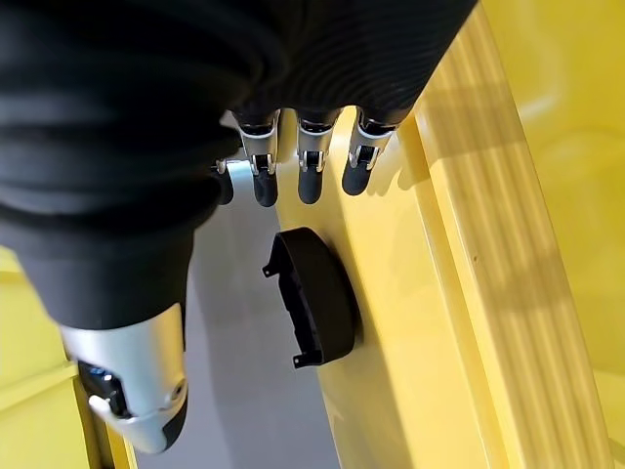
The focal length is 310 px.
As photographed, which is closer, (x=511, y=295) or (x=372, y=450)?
(x=511, y=295)

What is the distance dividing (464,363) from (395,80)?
5.80 inches

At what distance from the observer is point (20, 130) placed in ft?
0.14

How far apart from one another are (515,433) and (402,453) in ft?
0.53

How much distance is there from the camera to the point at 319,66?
0.07 m

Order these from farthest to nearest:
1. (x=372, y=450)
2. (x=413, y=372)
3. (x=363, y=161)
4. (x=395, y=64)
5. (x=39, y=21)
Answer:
1. (x=372, y=450)
2. (x=413, y=372)
3. (x=363, y=161)
4. (x=395, y=64)
5. (x=39, y=21)

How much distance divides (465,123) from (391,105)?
0.07 meters

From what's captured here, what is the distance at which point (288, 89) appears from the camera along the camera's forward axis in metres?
0.08

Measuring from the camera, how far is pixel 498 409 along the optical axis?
15.9 cm

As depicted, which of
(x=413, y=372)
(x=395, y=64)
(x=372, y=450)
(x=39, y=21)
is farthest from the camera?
(x=372, y=450)

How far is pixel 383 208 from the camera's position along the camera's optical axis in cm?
20.0

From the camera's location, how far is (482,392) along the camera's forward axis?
16.3 centimetres

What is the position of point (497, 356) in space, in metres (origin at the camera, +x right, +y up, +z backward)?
(0.099, -0.053, -0.153)

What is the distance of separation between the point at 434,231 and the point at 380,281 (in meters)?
0.08

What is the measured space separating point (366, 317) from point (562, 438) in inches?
5.85

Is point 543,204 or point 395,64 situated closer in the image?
point 395,64

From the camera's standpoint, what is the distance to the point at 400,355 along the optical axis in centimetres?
23.4

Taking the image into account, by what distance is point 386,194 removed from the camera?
0.19 metres

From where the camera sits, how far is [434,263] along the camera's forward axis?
16.4 centimetres

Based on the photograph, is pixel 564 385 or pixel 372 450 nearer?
pixel 564 385

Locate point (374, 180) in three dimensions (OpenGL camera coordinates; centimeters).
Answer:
(5.0, 4.5, -20.2)

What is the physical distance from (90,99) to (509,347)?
0.610 ft

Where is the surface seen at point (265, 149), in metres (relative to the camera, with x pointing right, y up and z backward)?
(-0.016, 0.048, -0.147)
